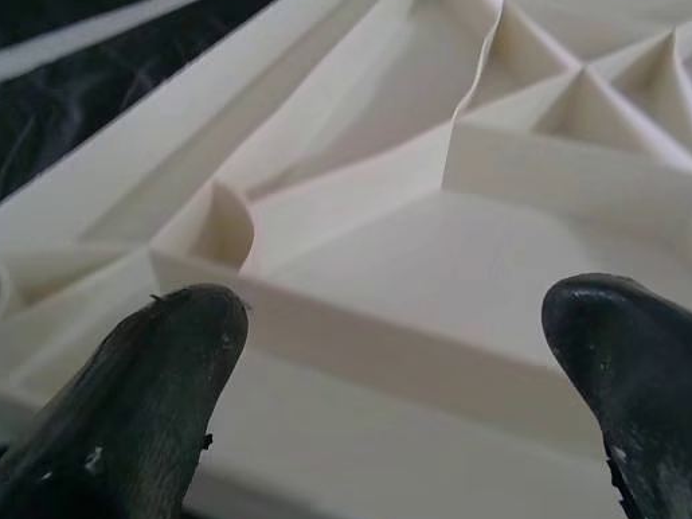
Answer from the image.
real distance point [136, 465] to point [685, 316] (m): 0.07
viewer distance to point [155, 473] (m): 0.07
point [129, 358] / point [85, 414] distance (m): 0.01
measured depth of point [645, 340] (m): 0.07
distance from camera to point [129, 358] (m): 0.07
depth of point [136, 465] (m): 0.07
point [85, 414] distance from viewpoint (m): 0.06
